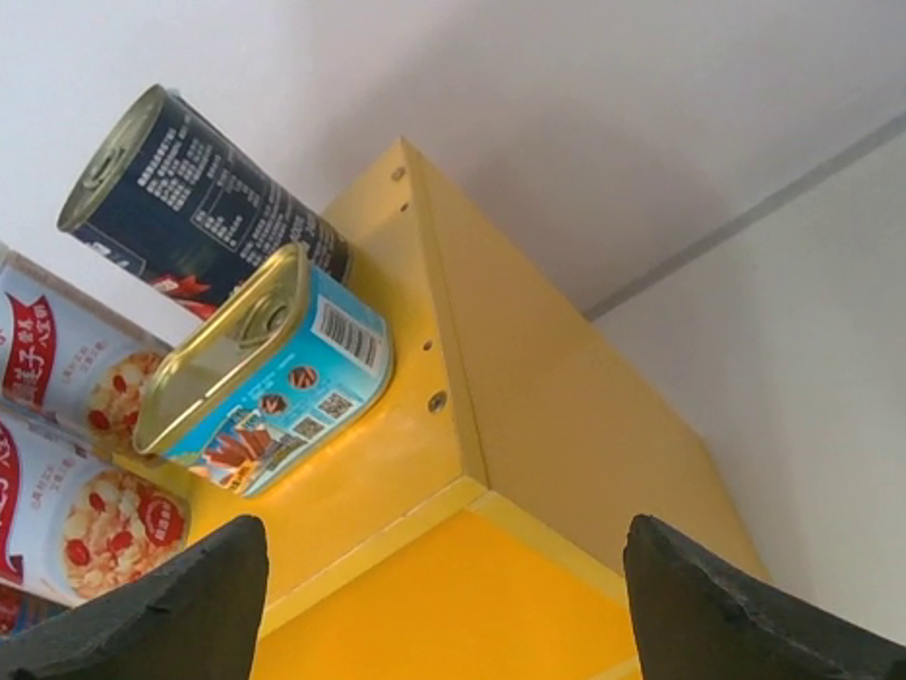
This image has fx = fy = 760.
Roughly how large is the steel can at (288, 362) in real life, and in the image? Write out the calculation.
Actual size ≈ 9.3 cm
Edges: (184, 465), (356, 297)
Apparent size = √((356 − 184)² + (465 − 297)²) = 240 px
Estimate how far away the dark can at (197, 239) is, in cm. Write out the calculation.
Actual size ≈ 6.8 cm
Edges: (156, 288), (258, 169)
Apparent size = √((258 − 156)² + (288 − 169)²) = 157 px
Depth = focal length × actual size / apparent size = 760 × 6.8 / 157 = 32.9 cm
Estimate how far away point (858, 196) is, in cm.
61.7
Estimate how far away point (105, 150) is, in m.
0.334
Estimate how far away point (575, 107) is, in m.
0.622
